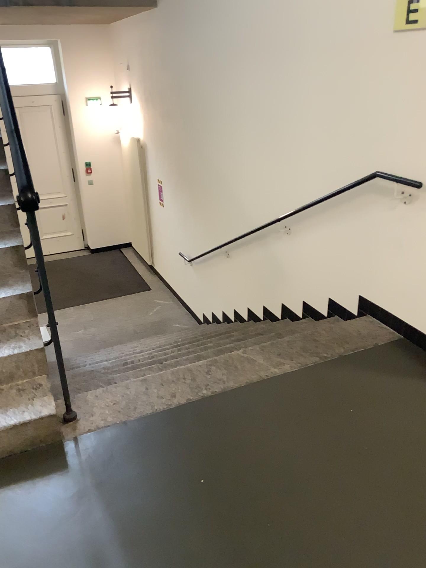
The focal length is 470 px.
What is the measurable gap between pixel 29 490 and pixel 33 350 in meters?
0.64

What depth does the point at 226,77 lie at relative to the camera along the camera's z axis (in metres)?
4.11

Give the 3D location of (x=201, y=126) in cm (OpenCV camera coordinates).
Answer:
(-10, -153, 475)

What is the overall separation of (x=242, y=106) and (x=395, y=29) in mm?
1737

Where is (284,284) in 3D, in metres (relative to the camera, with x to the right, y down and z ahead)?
(0.59, 0.05, 3.86)

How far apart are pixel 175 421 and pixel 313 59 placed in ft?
7.67

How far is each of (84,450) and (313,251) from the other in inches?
83.4

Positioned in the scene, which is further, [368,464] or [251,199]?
[251,199]

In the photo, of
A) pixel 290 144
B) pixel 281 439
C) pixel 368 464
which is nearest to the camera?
pixel 368 464

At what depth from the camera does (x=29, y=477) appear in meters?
1.84

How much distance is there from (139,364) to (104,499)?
1290 mm

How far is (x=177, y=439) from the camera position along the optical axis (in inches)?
79.4

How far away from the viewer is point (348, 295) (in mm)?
3109

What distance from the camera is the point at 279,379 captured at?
7.87 ft

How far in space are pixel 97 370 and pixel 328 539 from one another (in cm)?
176

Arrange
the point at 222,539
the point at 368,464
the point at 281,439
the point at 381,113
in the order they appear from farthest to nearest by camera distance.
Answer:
the point at 381,113 > the point at 281,439 > the point at 368,464 > the point at 222,539

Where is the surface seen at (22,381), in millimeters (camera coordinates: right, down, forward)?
(-865, 473, 2143)

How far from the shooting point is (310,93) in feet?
10.0

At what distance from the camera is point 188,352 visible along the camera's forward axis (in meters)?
3.10

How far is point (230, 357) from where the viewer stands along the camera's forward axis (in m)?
2.65

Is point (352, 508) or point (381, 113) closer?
point (352, 508)

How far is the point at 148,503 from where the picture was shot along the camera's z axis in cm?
172

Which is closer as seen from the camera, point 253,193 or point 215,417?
point 215,417
